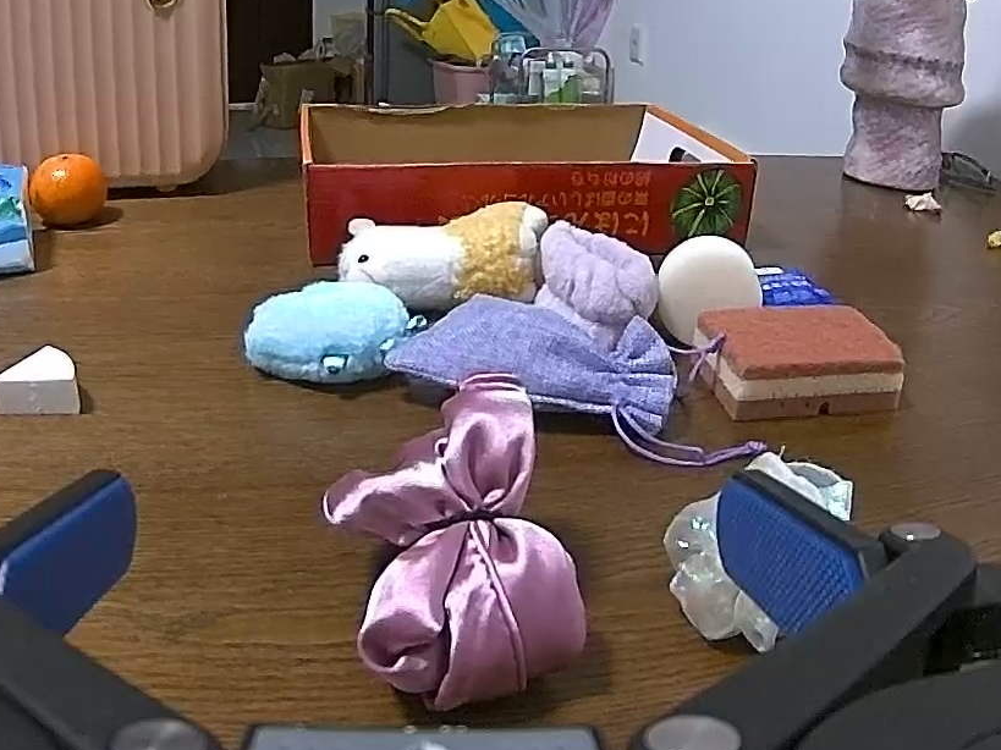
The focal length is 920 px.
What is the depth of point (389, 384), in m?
0.468
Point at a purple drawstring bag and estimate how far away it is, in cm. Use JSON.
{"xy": [545, 353], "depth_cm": 42.5}
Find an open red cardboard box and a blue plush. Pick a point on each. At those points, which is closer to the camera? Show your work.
Open red cardboard box: pixel (527, 182), depth ≈ 62.2 cm
Blue plush: pixel (325, 332), depth ≈ 45.4 cm
Depths: 45.4 < 62.2
Closer: blue plush
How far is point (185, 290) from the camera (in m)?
0.581
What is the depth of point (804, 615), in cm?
10.7
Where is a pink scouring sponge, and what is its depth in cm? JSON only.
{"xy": [808, 363], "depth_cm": 42.6}
